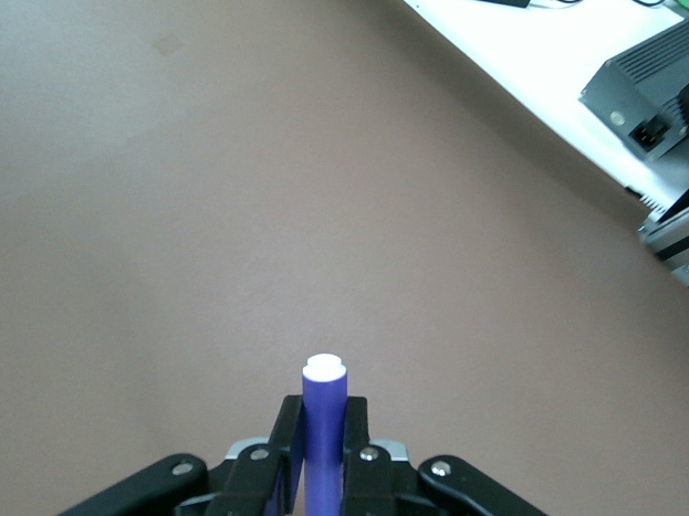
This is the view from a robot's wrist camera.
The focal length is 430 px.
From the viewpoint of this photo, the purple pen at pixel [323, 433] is 14.9 centimetres away.
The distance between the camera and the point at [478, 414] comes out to 34.5 centimetres.
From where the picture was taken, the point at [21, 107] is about 42.4 centimetres away.
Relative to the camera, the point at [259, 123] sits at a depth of 44.3 centimetres.
